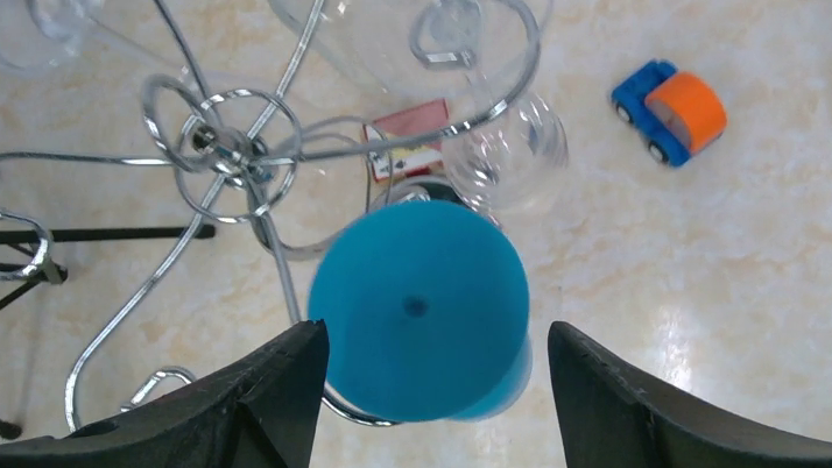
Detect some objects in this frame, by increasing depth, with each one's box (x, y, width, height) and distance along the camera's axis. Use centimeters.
blue plastic cup: [309, 200, 224, 223], 17.0 cm
clear wine glass: [443, 92, 126, 130], 50.7 cm
red small box: [362, 99, 87, 84], 51.1 cm

